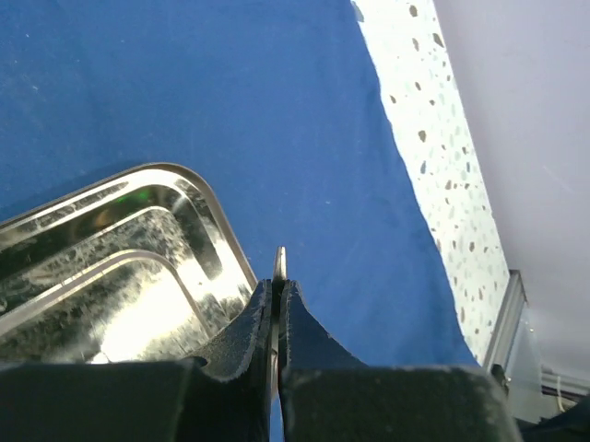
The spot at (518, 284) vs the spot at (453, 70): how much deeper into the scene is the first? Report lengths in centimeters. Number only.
14.2
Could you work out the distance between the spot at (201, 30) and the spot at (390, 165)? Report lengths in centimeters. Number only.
21.6
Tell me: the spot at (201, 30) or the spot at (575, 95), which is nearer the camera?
spot at (201, 30)
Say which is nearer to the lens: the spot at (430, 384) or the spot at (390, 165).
spot at (430, 384)
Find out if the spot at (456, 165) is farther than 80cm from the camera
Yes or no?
No.
